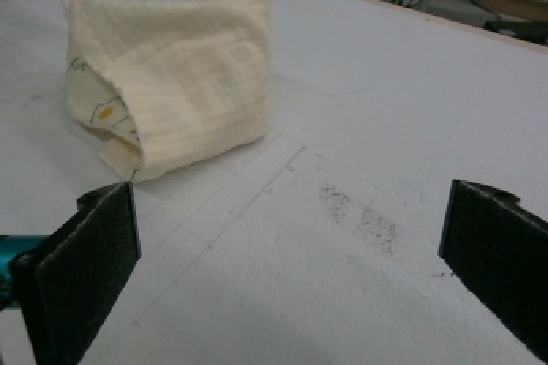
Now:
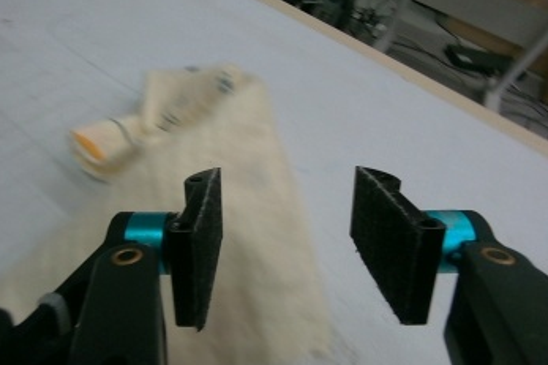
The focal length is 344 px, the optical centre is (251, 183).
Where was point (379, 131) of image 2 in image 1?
[403, 61]
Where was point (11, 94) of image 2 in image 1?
hidden
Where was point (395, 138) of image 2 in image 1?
[419, 65]
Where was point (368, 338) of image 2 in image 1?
[403, 215]
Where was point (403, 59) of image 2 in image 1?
hidden
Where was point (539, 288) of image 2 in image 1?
on the gripper
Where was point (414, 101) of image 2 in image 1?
[437, 36]
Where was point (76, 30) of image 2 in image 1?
hidden
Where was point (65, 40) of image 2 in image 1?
hidden
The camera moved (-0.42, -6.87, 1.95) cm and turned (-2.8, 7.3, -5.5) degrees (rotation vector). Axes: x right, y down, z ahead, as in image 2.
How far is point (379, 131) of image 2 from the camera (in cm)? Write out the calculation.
Match in image 1: (403, 61)
Lens distortion: small
Corrected for the turn = (403, 61) rotated by (2.8, -7.3, 5.5) degrees = (367, 61)
Disparity in y = 61 - 131 = -70 px
Pixels from centre = 61 - 183 = -122 px
Depth = (focal length * move down - pixels from centre * move ahead) / disparity = (344 * (-6.87) - (-122) * 1.95) / (-70) = (-2363.28 - (-237.9)) / (-70) = -2125.38 / (-70) = 30.4 cm
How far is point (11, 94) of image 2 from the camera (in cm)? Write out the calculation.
Match in image 1: hidden, so can't triangulate
Depth by eye: about 24.2 cm
